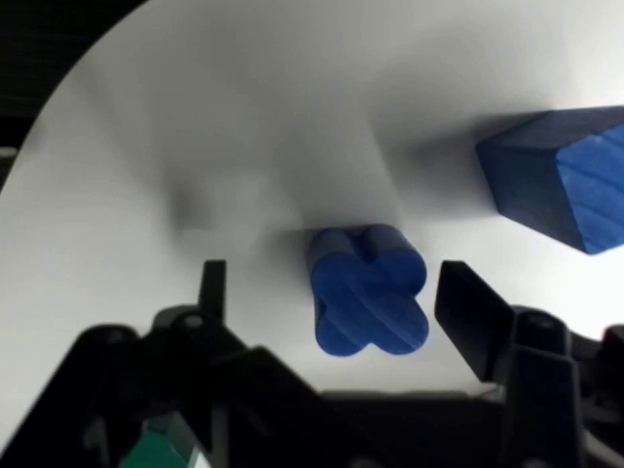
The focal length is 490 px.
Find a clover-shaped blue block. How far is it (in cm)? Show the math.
Pixel: (370, 301)
Edge pixels: (312, 292), (422, 288)
Apparent size = sqrt((422 - 312)**2 + (292 - 288)**2) = 110 px
True size ~ 3.5 cm
Depth = focal length * true size / apparent size = 490 * 3.5 / 110 = 15.6 cm
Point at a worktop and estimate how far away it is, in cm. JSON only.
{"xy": [109, 254], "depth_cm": 21.2}
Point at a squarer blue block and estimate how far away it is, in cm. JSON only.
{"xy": [610, 181], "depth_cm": 12.5}
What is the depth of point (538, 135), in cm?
15.1
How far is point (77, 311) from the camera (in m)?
0.22
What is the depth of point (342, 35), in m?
0.18
